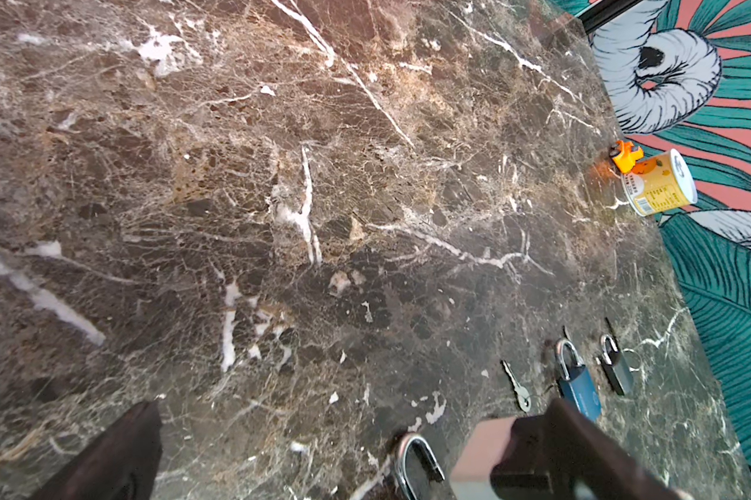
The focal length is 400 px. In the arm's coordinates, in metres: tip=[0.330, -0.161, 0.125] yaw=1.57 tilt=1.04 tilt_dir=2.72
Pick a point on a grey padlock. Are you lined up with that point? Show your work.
Grey padlock: pixel (616, 371)
Where the gripper would land if it went straight down: (197, 412)
Error right in the image ≈ 0.391 m
Error up in the image ≈ 0.022 m
Image right, in the arm's axes = (cos(yaw), sin(yaw)) = (cos(1.57), sin(1.57)) = (0.001, 1.000)
Image up, in the arm's axes = (-sin(yaw), cos(yaw)) = (-1.000, 0.001)
Move = error right × image right + error up × image up = 0.391 × (0.001, 1.000) + 0.022 × (-1.000, 0.001) = (-0.022, 0.391) m
Goal = tip + move = (0.330, -0.161) + (-0.022, 0.391) = (0.308, 0.230) m
Length of the move = √((-0.022)² + 0.391²) = 0.392 m
Lined up (within 0.02 m)? 0.392 ≥ 0.02, so no
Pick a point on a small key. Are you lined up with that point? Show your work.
Small key: pixel (518, 388)
Where the gripper would land if it went straight down: (197, 412)
Error right in the image ≈ 0.240 m
Error up in the image ≈ 0.009 m
Image right, in the arm's axes = (cos(yaw), sin(yaw)) = (cos(1.57), sin(1.57)) = (0.001, 1.000)
Image up, in the arm's axes = (-sin(yaw), cos(yaw)) = (-1.000, 0.001)
Move = error right × image right + error up × image up = 0.240 × (0.001, 1.000) + 0.009 × (-1.000, 0.001) = (-0.009, 0.240) m
Goal = tip + move = (0.330, -0.161) + (-0.009, 0.240) = (0.321, 0.079) m
Length of the move = √((-0.009)² + 0.240²) = 0.240 m
Lined up (within 0.02 m)? 0.240 ≥ 0.02, so no
